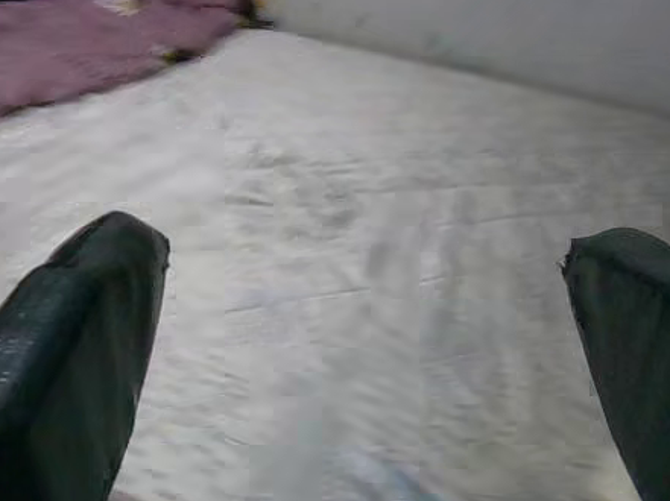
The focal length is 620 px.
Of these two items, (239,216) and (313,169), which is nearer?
(239,216)

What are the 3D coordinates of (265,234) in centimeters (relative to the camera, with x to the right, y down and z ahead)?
(-7.1, -1.6, 62.4)

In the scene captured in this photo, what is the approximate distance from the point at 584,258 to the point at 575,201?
2.610ft

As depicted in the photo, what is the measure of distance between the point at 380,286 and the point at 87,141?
1.408 ft

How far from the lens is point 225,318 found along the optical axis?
49.5 centimetres

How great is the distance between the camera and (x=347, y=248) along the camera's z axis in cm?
62.7

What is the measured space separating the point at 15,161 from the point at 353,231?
0.383 metres

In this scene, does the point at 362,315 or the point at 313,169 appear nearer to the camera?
the point at 362,315

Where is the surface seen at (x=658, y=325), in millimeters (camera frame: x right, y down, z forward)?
(39, 9, 77)

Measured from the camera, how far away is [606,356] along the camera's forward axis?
0.303 feet

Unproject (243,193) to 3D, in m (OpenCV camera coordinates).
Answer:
(-0.104, -0.065, 0.695)

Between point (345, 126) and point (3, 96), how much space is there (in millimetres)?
476

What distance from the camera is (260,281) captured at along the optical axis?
0.549 m

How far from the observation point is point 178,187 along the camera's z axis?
684 mm

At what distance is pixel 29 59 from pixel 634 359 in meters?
1.022

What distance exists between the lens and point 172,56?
1.096m

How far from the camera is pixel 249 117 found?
0.916m

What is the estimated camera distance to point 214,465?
373 millimetres

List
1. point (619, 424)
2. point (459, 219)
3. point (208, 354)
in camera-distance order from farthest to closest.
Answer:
point (459, 219) > point (208, 354) > point (619, 424)

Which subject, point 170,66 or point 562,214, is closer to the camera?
point 562,214

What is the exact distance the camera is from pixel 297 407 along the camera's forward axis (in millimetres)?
424

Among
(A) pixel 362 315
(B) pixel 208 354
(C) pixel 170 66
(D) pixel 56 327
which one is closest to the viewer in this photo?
(D) pixel 56 327

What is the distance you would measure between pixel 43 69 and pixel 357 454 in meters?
0.780
